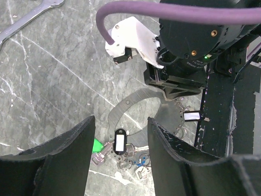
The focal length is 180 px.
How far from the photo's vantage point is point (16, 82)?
345mm

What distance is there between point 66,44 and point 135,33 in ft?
0.745

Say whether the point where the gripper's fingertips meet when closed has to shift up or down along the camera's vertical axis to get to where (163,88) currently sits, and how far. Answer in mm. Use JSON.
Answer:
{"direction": "up", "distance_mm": 34}

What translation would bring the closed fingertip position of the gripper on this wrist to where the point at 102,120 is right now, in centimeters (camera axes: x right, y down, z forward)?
(-4.6, 2.6, 19.2)

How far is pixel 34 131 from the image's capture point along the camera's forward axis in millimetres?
321

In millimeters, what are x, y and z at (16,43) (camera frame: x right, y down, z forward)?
(-244, -116, 370)

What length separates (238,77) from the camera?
392 mm

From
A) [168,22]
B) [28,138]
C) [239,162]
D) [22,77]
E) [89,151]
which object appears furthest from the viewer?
[22,77]

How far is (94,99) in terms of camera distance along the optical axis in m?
0.353

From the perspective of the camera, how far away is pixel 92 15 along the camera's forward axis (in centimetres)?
41.2

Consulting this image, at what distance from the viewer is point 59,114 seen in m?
0.335

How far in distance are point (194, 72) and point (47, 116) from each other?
27.1cm

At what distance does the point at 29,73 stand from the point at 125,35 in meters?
0.242

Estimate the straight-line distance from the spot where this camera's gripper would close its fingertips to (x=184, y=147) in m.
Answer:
0.073

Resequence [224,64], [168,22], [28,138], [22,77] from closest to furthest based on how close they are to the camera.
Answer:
1. [168,22]
2. [28,138]
3. [22,77]
4. [224,64]

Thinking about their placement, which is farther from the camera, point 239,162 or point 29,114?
point 29,114

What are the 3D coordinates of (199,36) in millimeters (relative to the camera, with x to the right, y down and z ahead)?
(55, -50, 142)

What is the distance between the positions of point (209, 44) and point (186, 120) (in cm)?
24.3

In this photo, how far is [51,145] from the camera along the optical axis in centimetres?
8.6

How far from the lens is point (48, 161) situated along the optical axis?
0.197ft

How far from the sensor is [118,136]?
13.13 inches

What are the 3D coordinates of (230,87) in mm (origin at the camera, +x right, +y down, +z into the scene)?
(222, -23, 392)

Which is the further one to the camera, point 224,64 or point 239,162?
point 224,64

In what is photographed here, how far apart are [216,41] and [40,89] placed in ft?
1.062

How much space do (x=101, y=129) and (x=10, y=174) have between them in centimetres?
29.6

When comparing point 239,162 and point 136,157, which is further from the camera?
point 136,157

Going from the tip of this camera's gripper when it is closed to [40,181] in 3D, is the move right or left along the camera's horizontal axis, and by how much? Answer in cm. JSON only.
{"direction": "left", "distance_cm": 2.0}
